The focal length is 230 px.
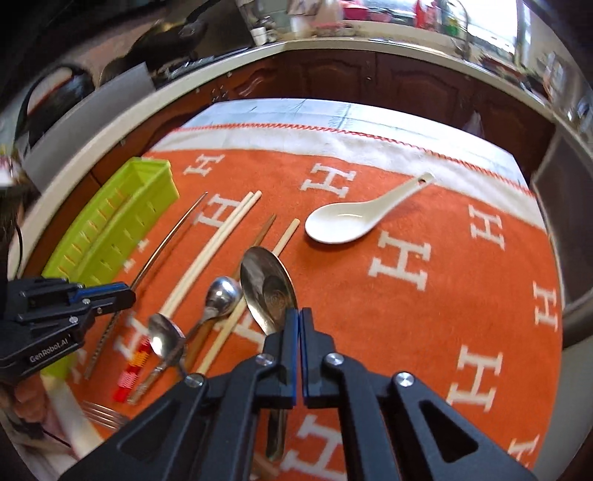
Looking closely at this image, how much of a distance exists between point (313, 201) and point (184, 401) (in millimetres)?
187

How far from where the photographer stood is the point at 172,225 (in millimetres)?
216

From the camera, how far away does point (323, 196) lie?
20.8 centimetres

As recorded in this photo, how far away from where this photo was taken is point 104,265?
17.1 cm

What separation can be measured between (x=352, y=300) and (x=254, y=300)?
67 mm

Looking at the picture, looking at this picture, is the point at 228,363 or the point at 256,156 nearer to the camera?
the point at 228,363

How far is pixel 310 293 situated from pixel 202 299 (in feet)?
0.278

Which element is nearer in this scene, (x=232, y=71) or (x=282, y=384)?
(x=282, y=384)

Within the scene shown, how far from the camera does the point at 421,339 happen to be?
0.424 feet

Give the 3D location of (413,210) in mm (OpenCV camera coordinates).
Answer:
(107, -41, 188)

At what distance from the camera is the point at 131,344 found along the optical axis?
0.149 metres

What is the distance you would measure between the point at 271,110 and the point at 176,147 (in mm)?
186

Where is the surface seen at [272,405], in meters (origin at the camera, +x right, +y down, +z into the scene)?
(-0.009, 0.053, 0.067)

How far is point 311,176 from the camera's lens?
0.226 meters

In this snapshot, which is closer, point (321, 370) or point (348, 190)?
point (321, 370)

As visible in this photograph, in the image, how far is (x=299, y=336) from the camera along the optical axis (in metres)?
0.101

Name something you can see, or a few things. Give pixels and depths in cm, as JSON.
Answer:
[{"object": "dark metal spoon", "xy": [267, 287], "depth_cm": 13.8}]

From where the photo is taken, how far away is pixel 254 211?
0.683ft
